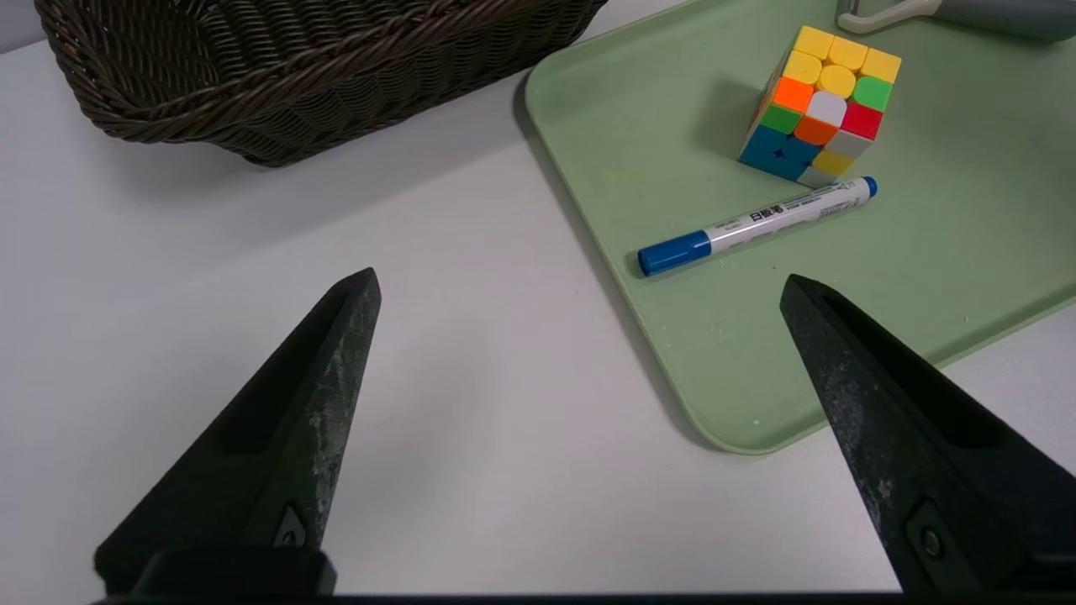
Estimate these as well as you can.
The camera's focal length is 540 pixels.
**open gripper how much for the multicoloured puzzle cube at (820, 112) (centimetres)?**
5.9 centimetres

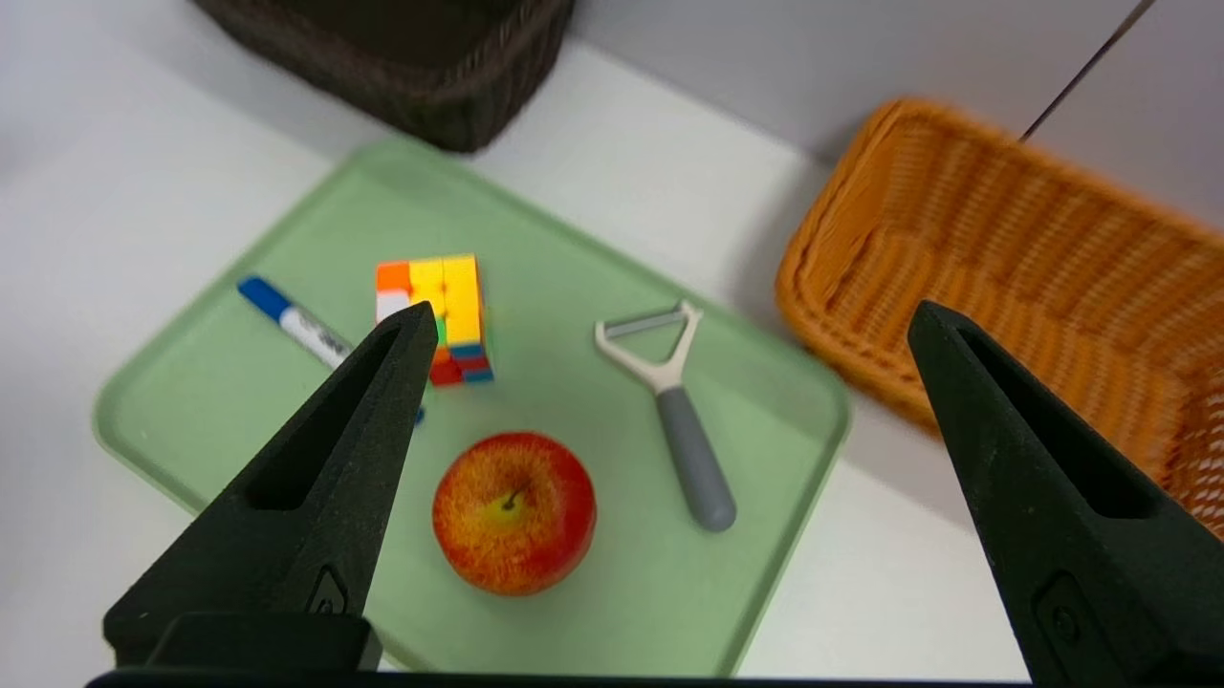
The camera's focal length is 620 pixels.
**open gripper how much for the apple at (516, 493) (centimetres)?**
7.4 centimetres

